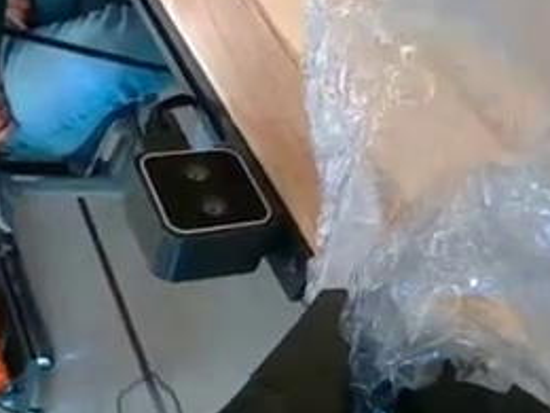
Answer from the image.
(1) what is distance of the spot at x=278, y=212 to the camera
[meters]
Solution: About 0.27 m
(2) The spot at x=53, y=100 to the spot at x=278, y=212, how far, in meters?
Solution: About 0.97 m
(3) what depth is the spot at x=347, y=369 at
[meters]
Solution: About 0.08 m
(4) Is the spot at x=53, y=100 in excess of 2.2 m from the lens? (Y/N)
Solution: N
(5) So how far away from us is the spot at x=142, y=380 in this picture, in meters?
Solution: About 2.26 m
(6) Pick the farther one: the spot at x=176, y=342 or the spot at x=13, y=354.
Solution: The spot at x=13, y=354
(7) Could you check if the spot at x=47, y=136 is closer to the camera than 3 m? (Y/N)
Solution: Y
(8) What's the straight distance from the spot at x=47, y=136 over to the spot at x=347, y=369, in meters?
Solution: About 1.26 m
